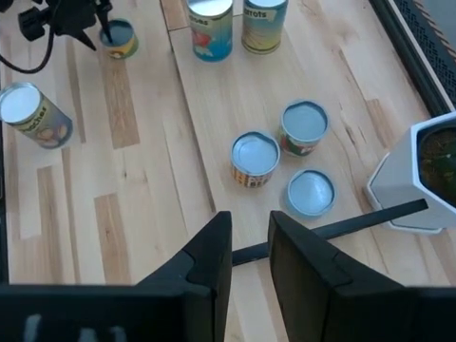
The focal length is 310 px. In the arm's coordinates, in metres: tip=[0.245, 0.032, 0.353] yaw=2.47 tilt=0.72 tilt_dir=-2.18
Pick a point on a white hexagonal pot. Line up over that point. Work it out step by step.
White hexagonal pot: pixel (393, 188)
Spot straight below the gripper: (242, 273)
Error right in the picture ~ 0.196 m
Error up in the picture ~ 0.101 m
Picture right, in the arm's axes = (cos(yaw), sin(yaw)) = (cos(2.47), sin(2.47)) = (-0.783, 0.622)
Picture up, in the arm's axes = (-sin(yaw), cos(yaw)) = (-0.622, -0.783)
Move = error right * picture right + error up * picture up = 0.196 * (-0.783, 0.622) + 0.101 * (-0.622, -0.783) = (-0.216, 0.043) m
New position = tip + move = (0.245, 0.032) + (-0.216, 0.043) = (0.029, 0.075) m
Distance to move = sqrt((-0.216)**2 + 0.043**2) = 0.220 m
Lined up before the move (within 0.02 m)? 0.220 >= 0.02, so no
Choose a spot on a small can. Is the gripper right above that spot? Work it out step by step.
Small can: pixel (256, 152)
Spot straight below the gripper: (242, 273)
Error right in the picture ~ 0.021 m
Error up in the picture ~ 0.151 m
Picture right, in the arm's axes = (cos(yaw), sin(yaw)) = (cos(2.47), sin(2.47)) = (-0.783, 0.622)
Picture up, in the arm's axes = (-sin(yaw), cos(yaw)) = (-0.622, -0.783)
Move = error right * picture right + error up * picture up = 0.021 * (-0.783, 0.622) + 0.151 * (-0.622, -0.783) = (-0.110, -0.105) m
New position = tip + move = (0.245, 0.032) + (-0.110, -0.105) = (0.135, -0.073) m
Distance to move = sqrt((-0.110)**2 + (-0.105)**2) = 0.152 m
Lined up (within 0.02 m)? 0.152 >= 0.02, so no
